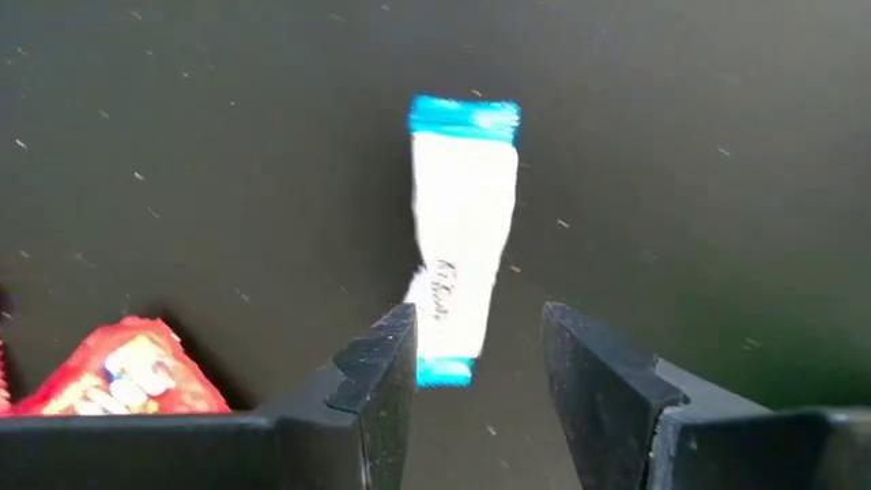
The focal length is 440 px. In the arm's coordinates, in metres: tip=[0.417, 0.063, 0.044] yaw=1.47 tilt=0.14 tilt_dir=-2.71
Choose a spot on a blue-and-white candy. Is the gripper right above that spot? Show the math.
Blue-and-white candy: pixel (463, 232)
Going straight down, the gripper lands at: (484, 281)
Offset right in the picture ≈ -0.007 m
Offset up in the picture ≈ 0.015 m
Picture right, in the arm's axes = (cos(yaw), sin(yaw)) = (cos(1.47), sin(1.47)) = (0.101, 0.995)
Picture up, in the arm's axes = (-sin(yaw), cos(yaw)) = (-0.995, 0.101)
Move = offset right * picture right + offset up * picture up = -0.007 * (0.101, 0.995) + 0.015 * (-0.995, 0.101) = (-0.016, -0.005) m
Goal = tip + move = (0.417, 0.063) + (-0.016, -0.005) = (0.401, 0.058) m
Length of the move = sqrt((-0.016)^2 + (-0.005)^2) = 0.017 m
Lined up (within 0.02 m)? 0.017 < 0.02, so yes
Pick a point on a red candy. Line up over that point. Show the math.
Red candy: pixel (120, 370)
Going straight down, the gripper lands at: (484, 281)
Offset right in the picture ≈ -0.127 m
Offset up in the picture ≈ -0.037 m
Picture right, in the arm's axes = (cos(yaw), sin(yaw)) = (cos(1.47), sin(1.47)) = (0.101, 0.995)
Picture up, in the arm's axes = (-sin(yaw), cos(yaw)) = (-0.995, 0.101)
Move = offset right * picture right + offset up * picture up = -0.127 * (0.101, 0.995) + (-0.037) * (-0.995, 0.101) = (0.024, -0.130) m
Goal = tip + move = (0.417, 0.063) + (0.024, -0.130) = (0.441, -0.067) m
Length of the move = sqrt(0.024^2 + (-0.130)^2) = 0.132 m
Already lined up (within 0.02 m)? 0.132 >= 0.02, so no
